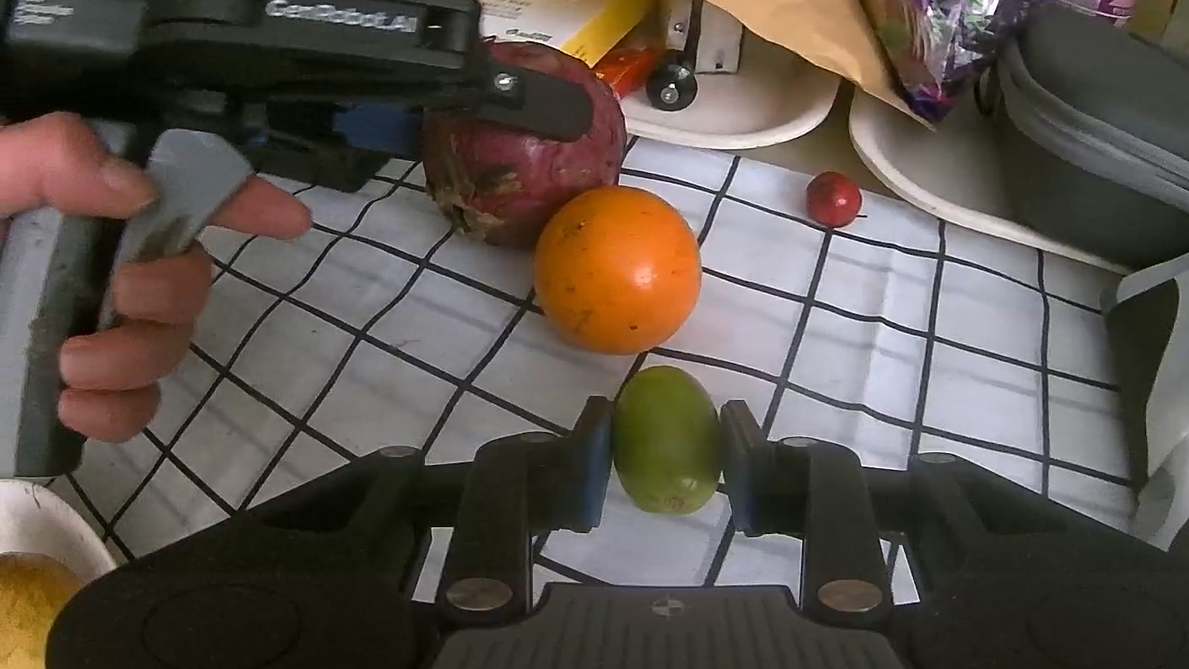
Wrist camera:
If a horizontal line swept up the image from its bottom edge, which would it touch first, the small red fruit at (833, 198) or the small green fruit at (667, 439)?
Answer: the small green fruit
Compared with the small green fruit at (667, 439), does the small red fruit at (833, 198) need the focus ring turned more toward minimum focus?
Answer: no
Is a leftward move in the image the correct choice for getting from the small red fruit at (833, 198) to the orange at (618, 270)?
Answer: yes
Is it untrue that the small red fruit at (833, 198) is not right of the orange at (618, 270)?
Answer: yes
